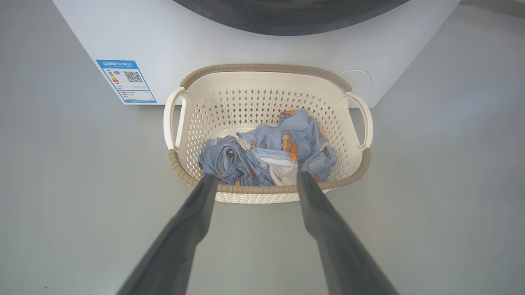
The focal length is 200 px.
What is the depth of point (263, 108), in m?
0.419
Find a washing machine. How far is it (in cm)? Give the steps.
Pixel: (197, 40)
Endpoints: (87, 53), (417, 53)
Span in the image = 417 − 87 = 330 px
Real span ≈ 54.9 cm
Depth = focal length × real span / span in the image = 200 × 54.9 / 330 = 33.3 cm
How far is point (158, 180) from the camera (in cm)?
36.9
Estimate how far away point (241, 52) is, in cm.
32.9
